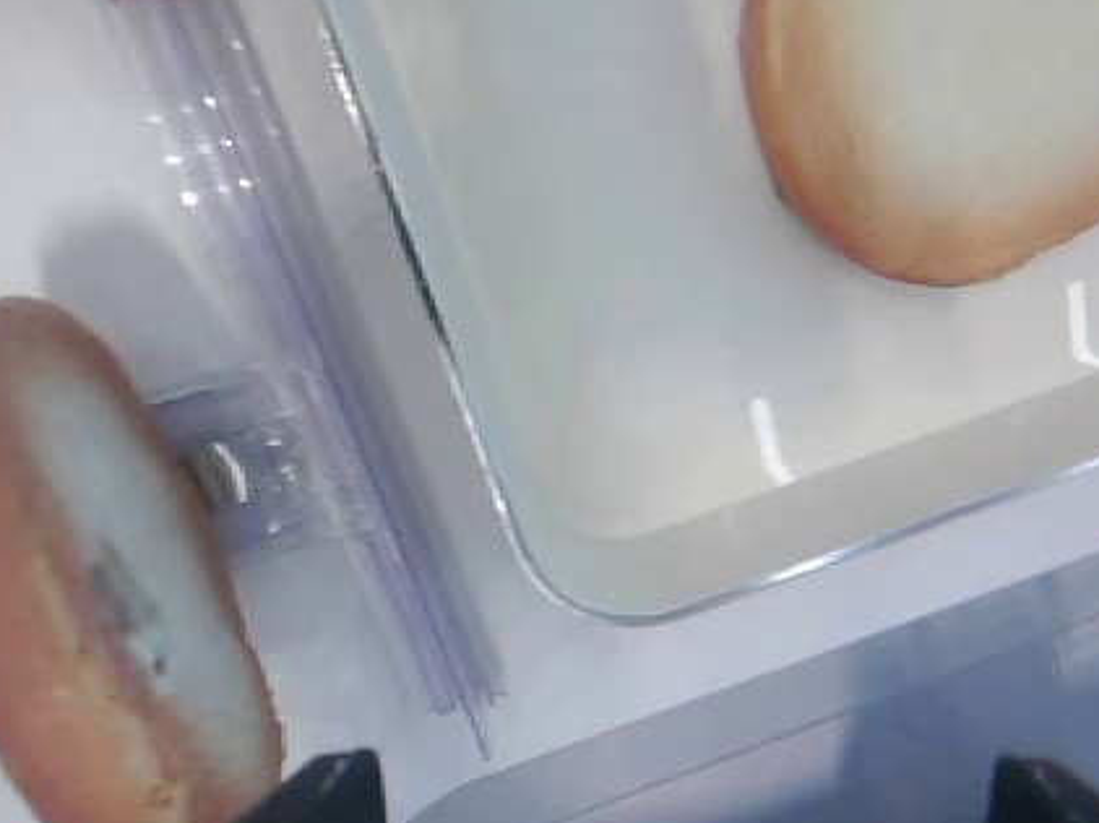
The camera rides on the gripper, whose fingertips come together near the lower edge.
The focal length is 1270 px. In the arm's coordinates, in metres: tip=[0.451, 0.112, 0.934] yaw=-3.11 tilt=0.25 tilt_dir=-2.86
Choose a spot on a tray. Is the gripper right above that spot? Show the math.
Tray: at (709, 407)
Spot straight below the gripper: (494, 426)
Gap right in the image ≈ 0.048 m
Gap up in the image ≈ 0.000 m
Image right, in the arm's axes = (cos(yaw), sin(yaw)) = (cos(-3.11), sin(-3.11)) = (-1.000, -0.032)
Image up, in the arm's axes = (-sin(yaw), cos(yaw)) = (0.032, -1.000)
Move = gap right * image right + gap up * image up = 0.048 * (-1.000, -0.032) + 0.000 * (0.032, -1.000) = (-0.048, -0.002) m
Goal = tip + move = (0.451, 0.112) + (-0.048, -0.002) = (0.403, 0.110) m
Distance to move = sqrt((-0.048)^2 + (-0.002)^2) = 0.048 m
Lined up (within 0.02 m)? 0.048 >= 0.02, so no
